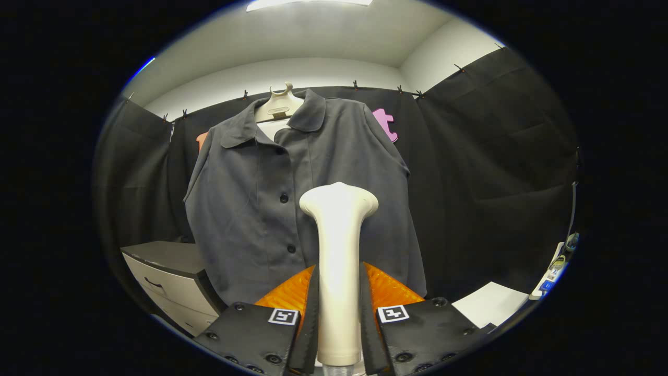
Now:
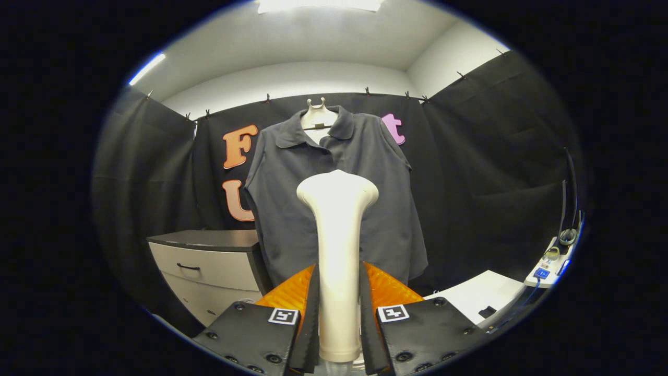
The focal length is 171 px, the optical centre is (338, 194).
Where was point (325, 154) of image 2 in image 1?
[280, 154]
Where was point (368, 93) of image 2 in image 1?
[356, 87]
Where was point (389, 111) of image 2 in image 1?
[379, 106]
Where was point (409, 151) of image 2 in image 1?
[404, 151]
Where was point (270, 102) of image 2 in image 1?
[247, 99]
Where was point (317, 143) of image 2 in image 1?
[271, 138]
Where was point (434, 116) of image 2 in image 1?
[430, 112]
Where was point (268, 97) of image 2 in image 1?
[245, 93]
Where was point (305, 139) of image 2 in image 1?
[254, 134]
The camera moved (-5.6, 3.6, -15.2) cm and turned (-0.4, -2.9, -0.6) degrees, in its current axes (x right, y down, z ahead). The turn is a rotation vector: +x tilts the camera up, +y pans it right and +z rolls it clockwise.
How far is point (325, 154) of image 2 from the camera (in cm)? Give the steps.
Same point in image 1: (280, 154)
Lens distortion: too large to triangulate
Estimated depth ≈ 44.5 cm
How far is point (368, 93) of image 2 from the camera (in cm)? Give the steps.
Same point in image 1: (356, 87)
Lens distortion: too large to triangulate
Estimated depth ≈ 122.4 cm
